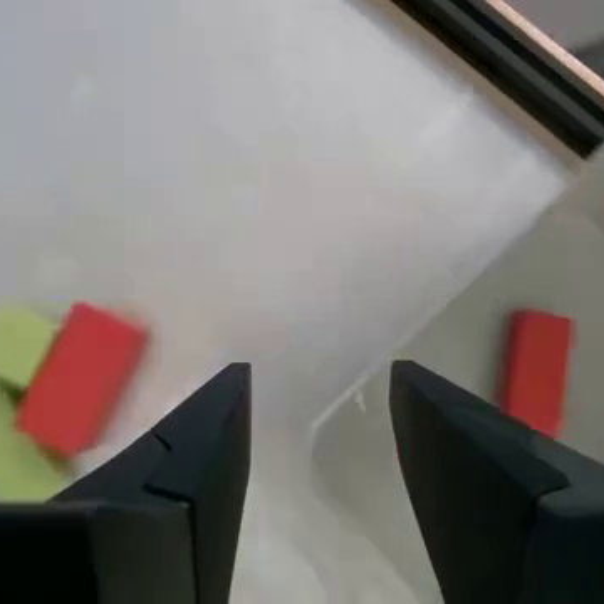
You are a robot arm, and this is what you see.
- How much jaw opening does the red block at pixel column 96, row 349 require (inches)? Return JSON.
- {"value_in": 1.4}
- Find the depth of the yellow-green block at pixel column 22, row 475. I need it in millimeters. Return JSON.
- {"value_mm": 239}
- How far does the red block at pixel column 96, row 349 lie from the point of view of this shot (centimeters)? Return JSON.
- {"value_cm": 23.3}
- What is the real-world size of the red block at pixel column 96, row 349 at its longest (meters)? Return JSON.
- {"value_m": 0.061}
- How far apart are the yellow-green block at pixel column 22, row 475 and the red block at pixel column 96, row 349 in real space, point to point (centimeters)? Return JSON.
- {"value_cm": 6.7}
